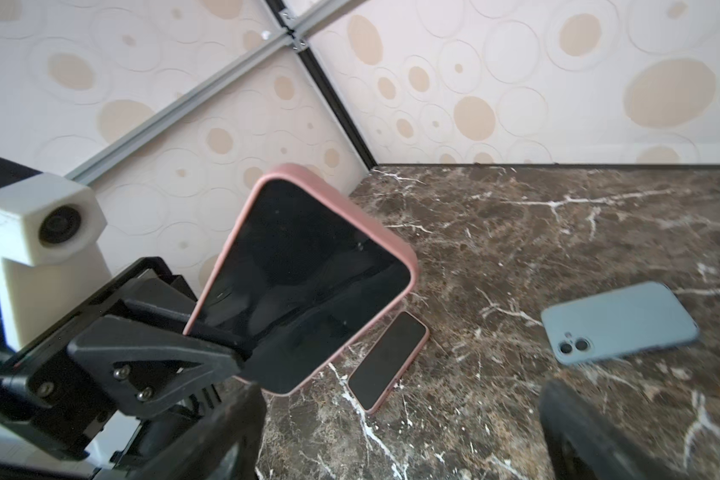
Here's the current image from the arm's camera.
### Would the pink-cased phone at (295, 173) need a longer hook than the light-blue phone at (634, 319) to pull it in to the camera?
no

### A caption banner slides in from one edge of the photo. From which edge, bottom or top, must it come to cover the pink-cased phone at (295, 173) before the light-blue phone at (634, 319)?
top

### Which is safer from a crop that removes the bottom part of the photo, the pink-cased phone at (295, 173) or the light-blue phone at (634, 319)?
the pink-cased phone

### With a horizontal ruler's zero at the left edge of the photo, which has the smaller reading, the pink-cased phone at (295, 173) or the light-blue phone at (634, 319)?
the pink-cased phone

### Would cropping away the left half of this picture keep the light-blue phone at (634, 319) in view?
yes

